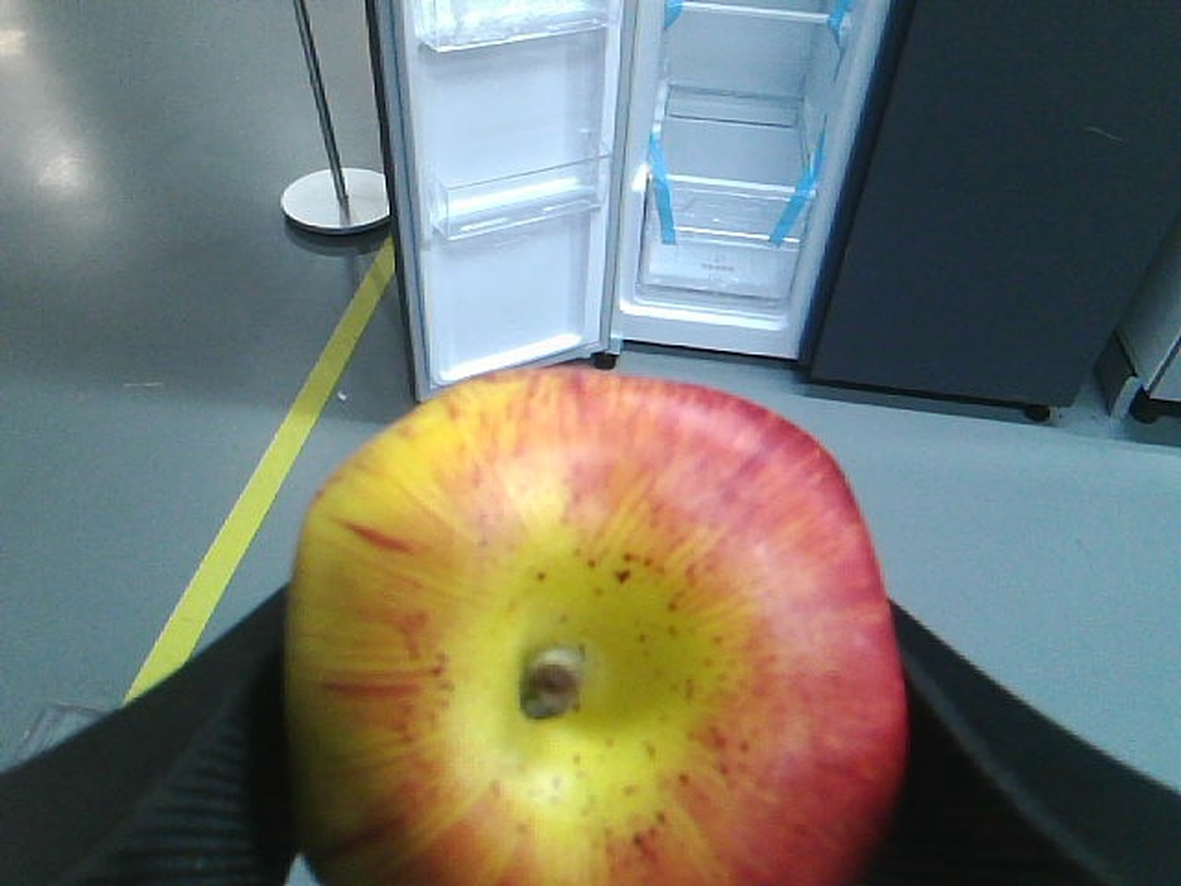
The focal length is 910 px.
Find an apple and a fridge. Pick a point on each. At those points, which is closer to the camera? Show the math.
Apple: at (593, 646), depth ≈ 9.2 cm
Fridge: at (617, 174), depth ≈ 146.4 cm
Depths: 9.2 < 146.4
Closer: apple
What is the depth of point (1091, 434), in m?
1.681
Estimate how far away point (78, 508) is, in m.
1.458
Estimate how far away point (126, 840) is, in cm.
6.6
